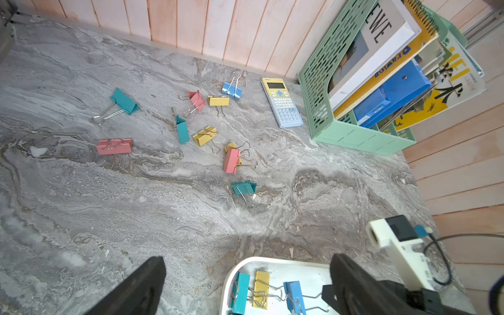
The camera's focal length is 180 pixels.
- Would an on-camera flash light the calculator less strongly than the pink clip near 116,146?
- yes
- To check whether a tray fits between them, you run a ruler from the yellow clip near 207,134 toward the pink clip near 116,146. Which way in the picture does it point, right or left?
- left
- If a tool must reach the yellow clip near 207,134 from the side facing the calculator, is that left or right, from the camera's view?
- right
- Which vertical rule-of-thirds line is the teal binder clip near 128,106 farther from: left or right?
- right
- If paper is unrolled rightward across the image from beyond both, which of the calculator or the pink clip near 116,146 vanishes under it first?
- the pink clip
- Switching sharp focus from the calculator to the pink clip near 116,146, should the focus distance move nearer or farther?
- nearer
